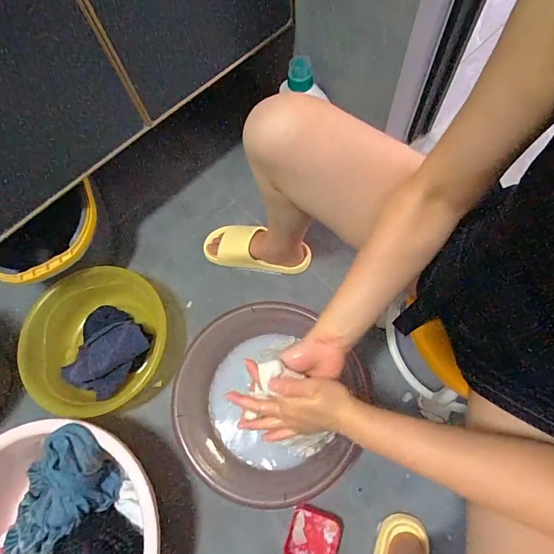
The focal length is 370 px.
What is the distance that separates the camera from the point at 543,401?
379mm

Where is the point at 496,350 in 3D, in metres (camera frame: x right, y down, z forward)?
(0.262, 0.088, 0.438)

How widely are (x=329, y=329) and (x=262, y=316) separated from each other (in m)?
0.29

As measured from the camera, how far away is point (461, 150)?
1.149 ft

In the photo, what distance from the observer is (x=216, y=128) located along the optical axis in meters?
0.89

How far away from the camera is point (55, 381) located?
0.76m

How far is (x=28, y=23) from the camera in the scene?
506 millimetres

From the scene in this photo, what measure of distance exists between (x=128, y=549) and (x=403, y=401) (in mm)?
556

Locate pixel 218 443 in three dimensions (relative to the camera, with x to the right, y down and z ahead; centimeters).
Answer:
(-11.5, 32.8, 72.2)

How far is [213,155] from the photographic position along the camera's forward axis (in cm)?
95.9

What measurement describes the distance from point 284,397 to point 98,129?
0.59 metres

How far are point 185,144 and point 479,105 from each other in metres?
0.72

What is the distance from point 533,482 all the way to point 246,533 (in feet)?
1.97

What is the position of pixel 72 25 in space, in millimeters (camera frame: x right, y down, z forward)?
(-303, -374, 544)

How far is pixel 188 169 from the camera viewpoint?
3.123ft

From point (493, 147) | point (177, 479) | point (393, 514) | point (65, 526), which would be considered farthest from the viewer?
point (177, 479)

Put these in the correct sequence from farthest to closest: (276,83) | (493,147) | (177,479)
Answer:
1. (276,83)
2. (177,479)
3. (493,147)

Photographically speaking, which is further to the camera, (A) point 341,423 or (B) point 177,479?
(B) point 177,479

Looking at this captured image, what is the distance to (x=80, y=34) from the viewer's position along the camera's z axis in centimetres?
55.7

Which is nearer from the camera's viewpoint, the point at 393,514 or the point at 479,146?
the point at 479,146

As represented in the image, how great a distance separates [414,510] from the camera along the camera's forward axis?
0.68 meters

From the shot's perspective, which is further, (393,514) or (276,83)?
(276,83)

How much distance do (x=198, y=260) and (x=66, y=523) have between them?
560 millimetres
